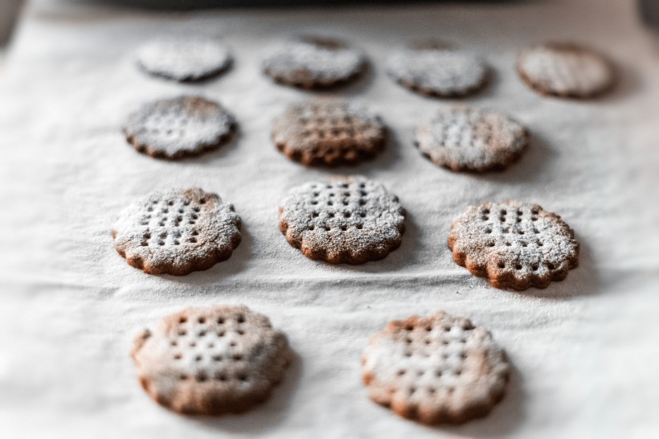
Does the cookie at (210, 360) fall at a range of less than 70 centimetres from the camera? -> Yes
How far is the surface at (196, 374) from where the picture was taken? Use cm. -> ~40.0 centimetres
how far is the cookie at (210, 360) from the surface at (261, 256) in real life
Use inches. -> ~2.7 inches
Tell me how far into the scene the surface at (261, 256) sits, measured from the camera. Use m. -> ~0.459 metres
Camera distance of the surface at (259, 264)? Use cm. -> ~45.5 centimetres
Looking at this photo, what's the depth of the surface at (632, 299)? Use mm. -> ~449 millimetres
